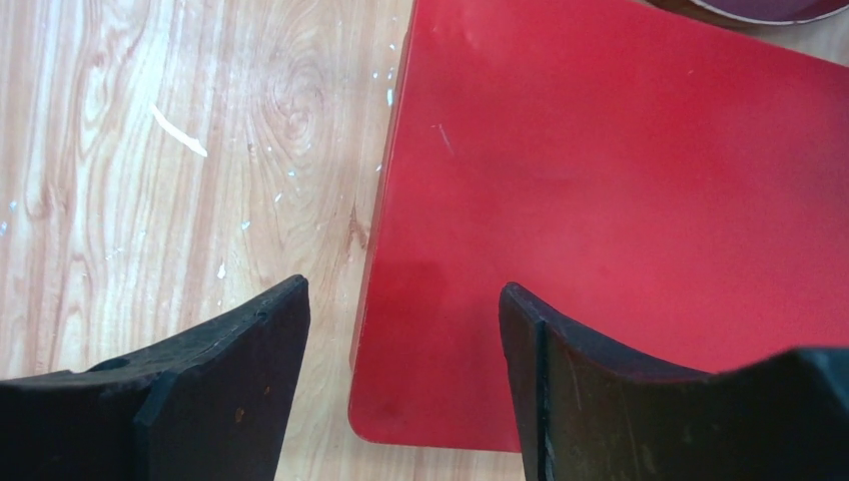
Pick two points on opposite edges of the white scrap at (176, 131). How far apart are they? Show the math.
Actual span ≈ 3.1 cm
Endpoints: (152, 113), (206, 154)
Apparent span = √((206 − 152)² + (154 − 113)²) = 68 px
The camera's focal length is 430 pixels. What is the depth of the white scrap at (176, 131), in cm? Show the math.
Depth = focal length × actual span ÷ apparent span = 430 × 3.1 ÷ 68 = 19.6 cm
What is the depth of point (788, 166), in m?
0.194
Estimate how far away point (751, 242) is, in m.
0.190
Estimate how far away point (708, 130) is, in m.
0.184
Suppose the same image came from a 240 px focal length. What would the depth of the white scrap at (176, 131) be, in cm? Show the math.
Depth = focal length × actual span ÷ apparent span = 240 × 3.1 ÷ 68 = 10.9 cm
